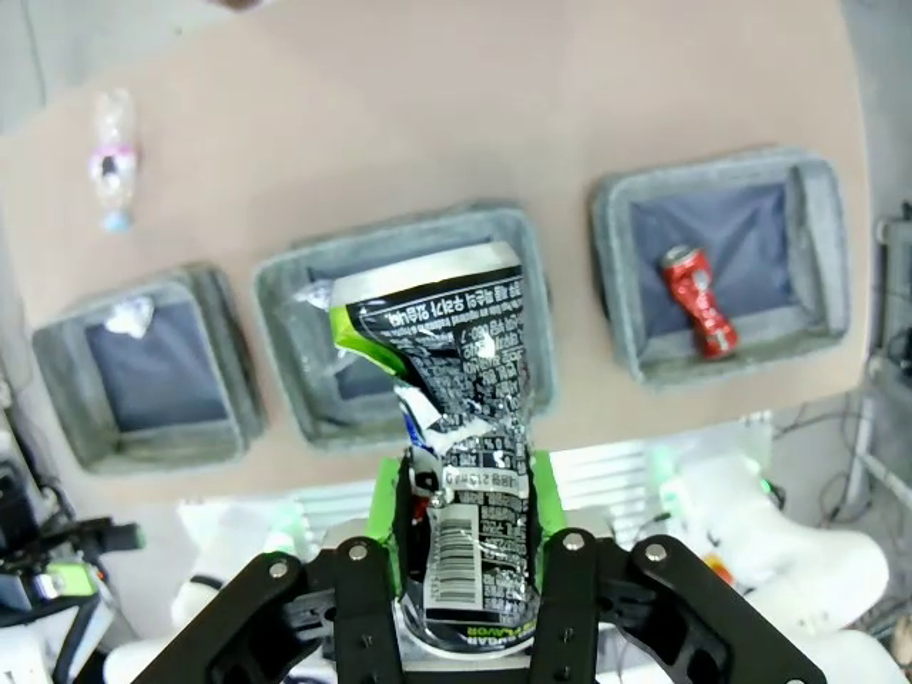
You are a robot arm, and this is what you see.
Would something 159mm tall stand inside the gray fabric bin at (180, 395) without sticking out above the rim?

no

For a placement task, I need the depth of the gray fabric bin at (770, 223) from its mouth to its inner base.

73mm

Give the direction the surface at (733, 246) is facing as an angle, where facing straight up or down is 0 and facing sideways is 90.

2 degrees

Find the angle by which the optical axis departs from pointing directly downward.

17 degrees

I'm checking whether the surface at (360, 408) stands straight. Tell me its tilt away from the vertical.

80 degrees

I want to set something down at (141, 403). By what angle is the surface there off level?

0 degrees

